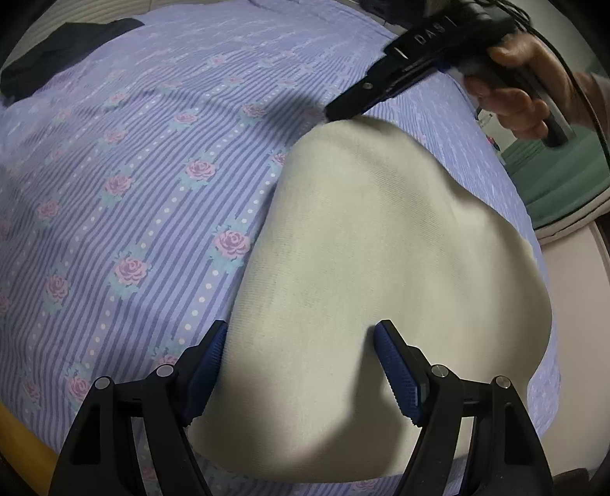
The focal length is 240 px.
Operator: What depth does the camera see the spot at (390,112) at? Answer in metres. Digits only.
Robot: 0.326
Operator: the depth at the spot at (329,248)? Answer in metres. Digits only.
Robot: 0.115
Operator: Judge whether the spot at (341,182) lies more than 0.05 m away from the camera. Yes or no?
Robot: Yes
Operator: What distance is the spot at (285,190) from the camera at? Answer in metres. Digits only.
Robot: 0.126
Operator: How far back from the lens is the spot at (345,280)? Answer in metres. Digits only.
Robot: 0.113
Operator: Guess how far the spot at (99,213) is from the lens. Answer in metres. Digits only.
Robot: 0.120
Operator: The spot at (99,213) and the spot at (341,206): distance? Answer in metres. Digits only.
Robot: 0.163
